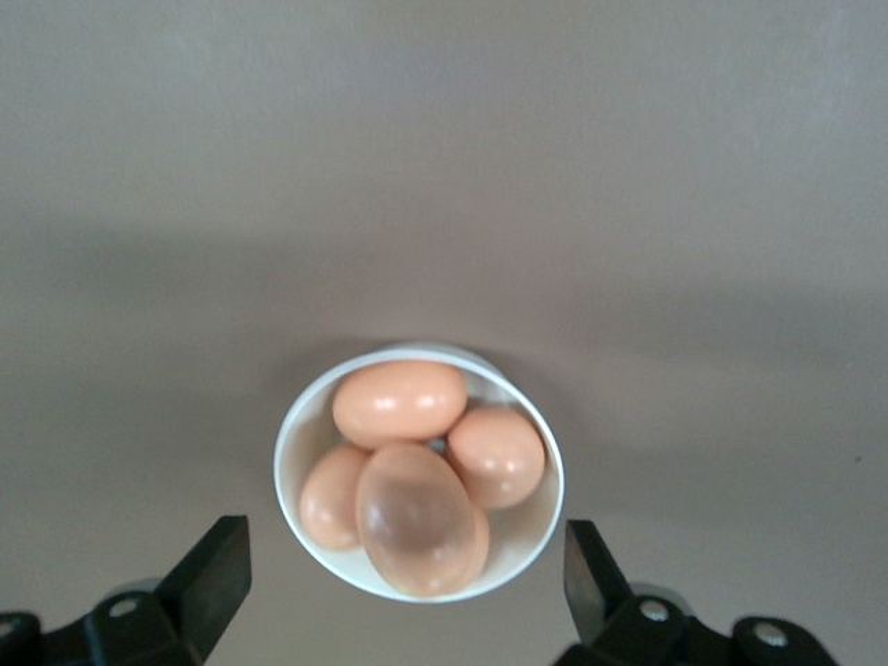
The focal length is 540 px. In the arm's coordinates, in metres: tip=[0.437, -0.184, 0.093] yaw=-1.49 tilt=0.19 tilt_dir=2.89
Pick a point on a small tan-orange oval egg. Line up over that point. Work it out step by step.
Small tan-orange oval egg: pixel (396, 401)
Going straight down, the gripper lands at: (425, 455)
Error right in the picture ≈ -0.014 m
Error up in the picture ≈ 0.016 m
Picture right, in the arm's axes = (cos(yaw), sin(yaw)) = (cos(-1.49), sin(-1.49)) = (0.081, -0.997)
Picture up, in the arm's axes = (-sin(yaw), cos(yaw)) = (0.997, 0.081)
Move = error right × picture right + error up × picture up = -0.014 × (0.081, -0.997) + 0.016 × (0.997, 0.081) = (0.015, 0.015) m
New position = tip + move = (0.437, -0.184) + (0.015, 0.015) = (0.452, -0.169) m
Distance to move = √(0.015² + 0.015²) = 0.021 m
Lined up before the move (within 0.02 m)? 0.021 ≥ 0.02, so no
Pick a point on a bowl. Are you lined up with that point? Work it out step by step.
Bowl: pixel (522, 527)
Going straight down, the gripper lands at: (425, 455)
Error right in the picture ≈ 0.039 m
Error up in the picture ≈ -0.045 m
Picture right, in the arm's axes = (cos(yaw), sin(yaw)) = (cos(-1.49), sin(-1.49)) = (0.081, -0.997)
Picture up, in the arm's axes = (-sin(yaw), cos(yaw)) = (0.997, 0.081)
Move = error right × picture right + error up × picture up = 0.039 × (0.081, -0.997) + (-0.045) × (0.997, 0.081) = (-0.042, -0.043) m
New position = tip + move = (0.437, -0.184) + (-0.042, -0.043) = (0.395, -0.227) m
Distance to move = √((-0.042)² + (-0.043)²) = 0.060 m
Lined up (within 0.02 m)? 0.060 ≥ 0.02, so no
